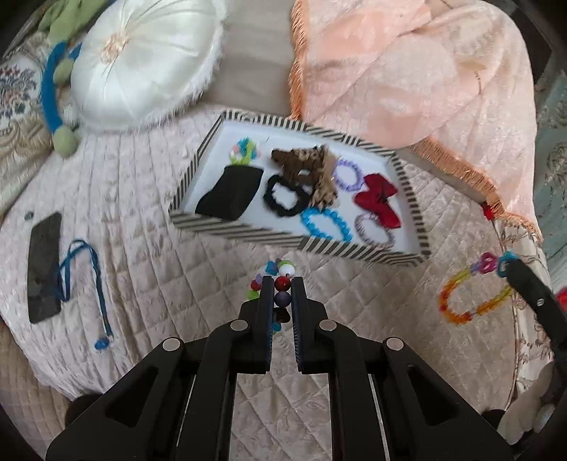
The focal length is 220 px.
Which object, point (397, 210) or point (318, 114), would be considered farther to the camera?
point (318, 114)

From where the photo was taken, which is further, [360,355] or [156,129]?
[156,129]

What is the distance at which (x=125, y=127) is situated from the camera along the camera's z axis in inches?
11.98

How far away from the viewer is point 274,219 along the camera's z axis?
10.43 inches

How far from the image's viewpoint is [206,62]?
0.29 meters

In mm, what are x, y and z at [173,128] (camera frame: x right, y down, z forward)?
(-201, -196, 343)

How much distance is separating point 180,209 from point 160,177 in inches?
3.28

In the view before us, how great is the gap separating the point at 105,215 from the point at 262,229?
0.21 metres

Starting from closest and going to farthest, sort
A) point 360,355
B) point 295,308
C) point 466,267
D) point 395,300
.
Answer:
1. point 360,355
2. point 295,308
3. point 395,300
4. point 466,267

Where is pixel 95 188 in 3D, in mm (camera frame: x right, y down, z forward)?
(-282, -68, 240)

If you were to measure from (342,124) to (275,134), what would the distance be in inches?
6.06

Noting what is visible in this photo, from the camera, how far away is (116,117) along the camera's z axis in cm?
28.1

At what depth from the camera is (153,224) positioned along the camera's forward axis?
0.23 meters

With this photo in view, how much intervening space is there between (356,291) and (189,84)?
0.42 meters

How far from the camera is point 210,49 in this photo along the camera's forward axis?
0.905 ft

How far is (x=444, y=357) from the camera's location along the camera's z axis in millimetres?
198

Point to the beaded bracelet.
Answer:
(282, 282)

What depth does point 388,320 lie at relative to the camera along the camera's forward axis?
0.22 m
